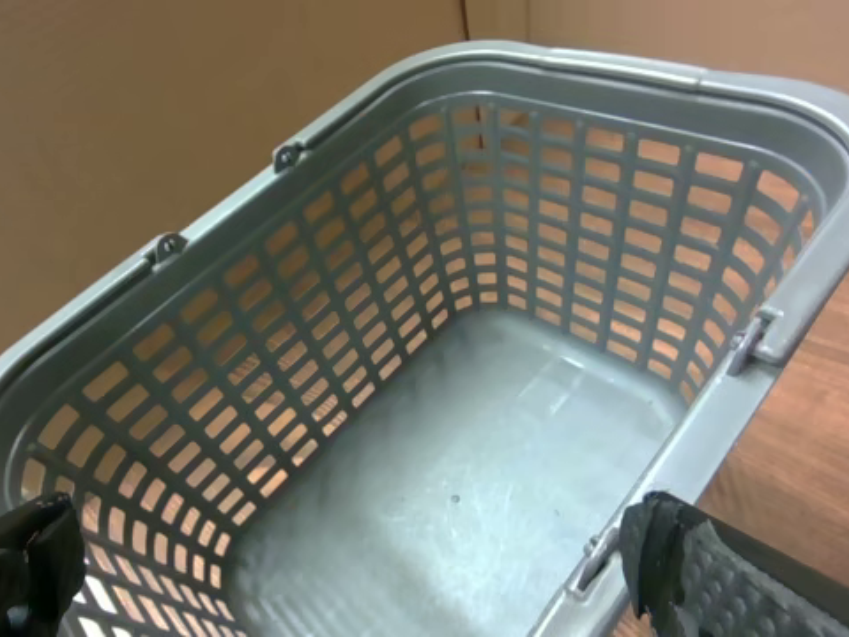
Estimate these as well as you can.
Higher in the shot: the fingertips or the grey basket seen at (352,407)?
the grey basket seen at (352,407)
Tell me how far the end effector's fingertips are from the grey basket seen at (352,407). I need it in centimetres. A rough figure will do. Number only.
43
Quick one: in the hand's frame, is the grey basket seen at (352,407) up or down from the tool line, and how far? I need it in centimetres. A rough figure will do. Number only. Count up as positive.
-23
